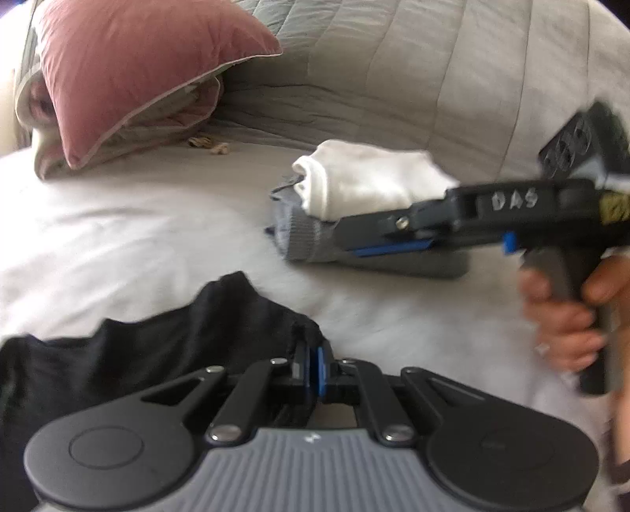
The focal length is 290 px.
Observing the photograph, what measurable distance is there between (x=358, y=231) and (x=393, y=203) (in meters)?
0.08

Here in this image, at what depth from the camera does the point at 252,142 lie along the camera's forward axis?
58.0cm

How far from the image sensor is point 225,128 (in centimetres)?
62.8

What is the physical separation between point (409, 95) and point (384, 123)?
0.07 meters

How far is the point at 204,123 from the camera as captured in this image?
0.61 metres

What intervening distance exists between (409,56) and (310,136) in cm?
26.8

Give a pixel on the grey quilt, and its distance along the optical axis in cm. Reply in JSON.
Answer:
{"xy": [394, 79], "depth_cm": 43.3}

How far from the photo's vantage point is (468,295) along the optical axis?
259 mm

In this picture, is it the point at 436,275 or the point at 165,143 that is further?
the point at 165,143

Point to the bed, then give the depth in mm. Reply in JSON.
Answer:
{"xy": [158, 236], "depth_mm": 252}

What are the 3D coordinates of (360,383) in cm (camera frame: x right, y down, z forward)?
(1.6, 3.4, 8.9)

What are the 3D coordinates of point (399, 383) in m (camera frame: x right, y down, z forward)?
(0.029, 0.036, 0.092)

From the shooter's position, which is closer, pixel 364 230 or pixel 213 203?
pixel 364 230

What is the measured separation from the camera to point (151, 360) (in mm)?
144

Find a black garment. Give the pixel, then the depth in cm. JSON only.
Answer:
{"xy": [158, 339], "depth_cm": 15.8}

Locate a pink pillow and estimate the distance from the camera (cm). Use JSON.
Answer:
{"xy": [130, 75], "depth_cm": 29.7}

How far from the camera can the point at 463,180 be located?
437 mm

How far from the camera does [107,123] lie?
1.079 feet

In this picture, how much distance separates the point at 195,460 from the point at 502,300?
0.991ft

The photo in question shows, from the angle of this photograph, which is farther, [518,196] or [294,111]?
[294,111]

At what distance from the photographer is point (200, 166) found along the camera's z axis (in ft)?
1.42
